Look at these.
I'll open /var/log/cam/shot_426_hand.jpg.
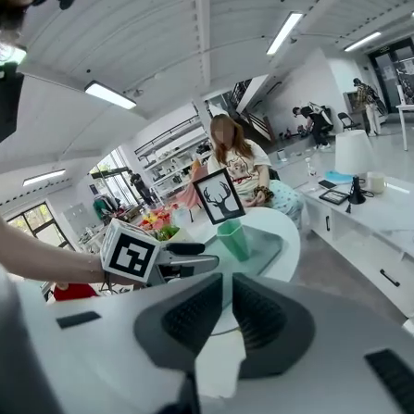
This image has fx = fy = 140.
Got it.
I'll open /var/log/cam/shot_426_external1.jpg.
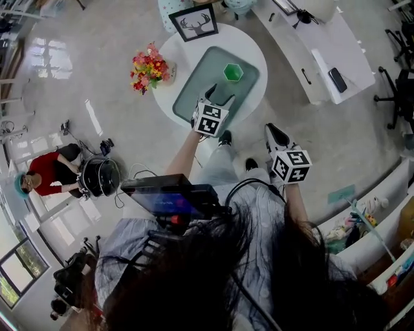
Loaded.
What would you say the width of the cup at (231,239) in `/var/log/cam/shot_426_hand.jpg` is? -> 0.051 metres
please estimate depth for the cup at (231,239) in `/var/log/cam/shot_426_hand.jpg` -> 0.304 metres
